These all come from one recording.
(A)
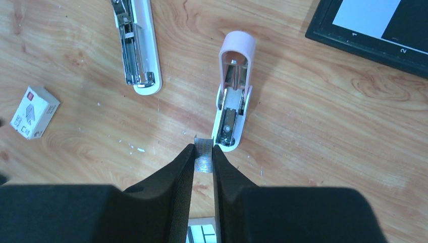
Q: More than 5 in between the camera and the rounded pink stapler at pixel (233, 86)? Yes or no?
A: Yes
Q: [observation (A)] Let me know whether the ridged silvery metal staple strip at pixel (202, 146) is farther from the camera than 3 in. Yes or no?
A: Yes
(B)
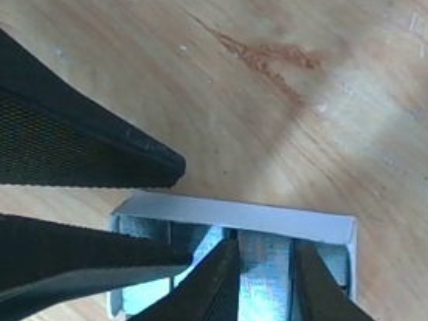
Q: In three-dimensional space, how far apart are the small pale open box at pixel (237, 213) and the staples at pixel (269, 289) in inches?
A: 0.7 in
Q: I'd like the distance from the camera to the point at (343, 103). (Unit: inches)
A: 5.7 in
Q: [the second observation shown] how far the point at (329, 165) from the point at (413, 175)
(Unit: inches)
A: 0.7 in
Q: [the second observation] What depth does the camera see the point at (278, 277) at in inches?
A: 5.9 in
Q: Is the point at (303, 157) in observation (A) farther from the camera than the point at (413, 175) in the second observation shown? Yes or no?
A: Yes
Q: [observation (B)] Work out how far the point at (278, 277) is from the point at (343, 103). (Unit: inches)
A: 1.6 in
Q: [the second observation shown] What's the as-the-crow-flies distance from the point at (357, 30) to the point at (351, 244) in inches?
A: 1.8 in
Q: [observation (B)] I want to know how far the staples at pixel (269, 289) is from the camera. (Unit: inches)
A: 6.0 in
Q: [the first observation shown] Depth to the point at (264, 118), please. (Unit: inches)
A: 8.1 in
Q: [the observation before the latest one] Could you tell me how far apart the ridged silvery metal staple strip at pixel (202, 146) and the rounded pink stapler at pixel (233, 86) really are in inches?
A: 2.5 in
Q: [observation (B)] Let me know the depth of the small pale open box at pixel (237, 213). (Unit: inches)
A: 6.1 in
